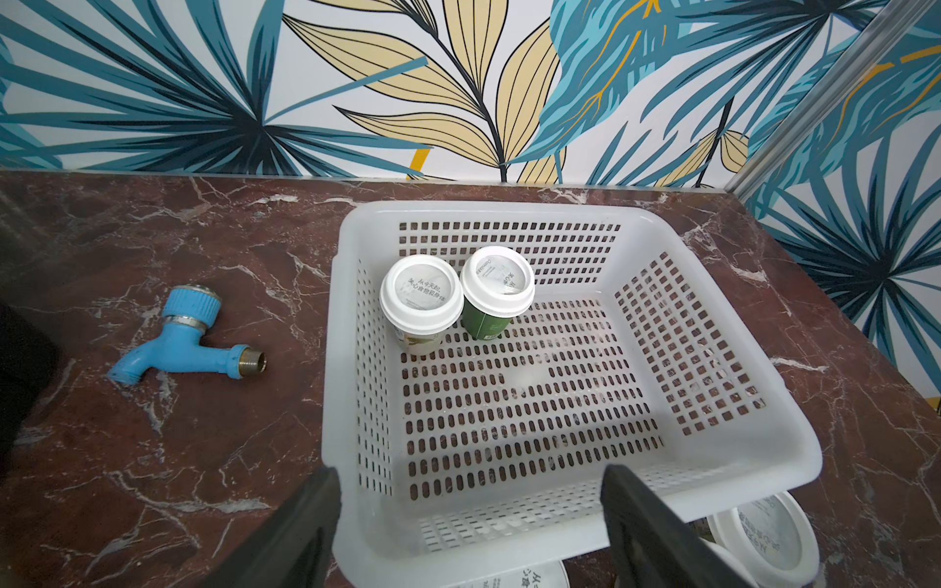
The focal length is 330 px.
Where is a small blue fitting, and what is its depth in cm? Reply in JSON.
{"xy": [178, 341], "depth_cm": 27.7}
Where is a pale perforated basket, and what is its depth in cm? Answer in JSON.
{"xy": [712, 387], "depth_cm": 30.9}
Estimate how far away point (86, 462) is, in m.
0.241
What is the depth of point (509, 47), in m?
0.420
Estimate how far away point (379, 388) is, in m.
0.268
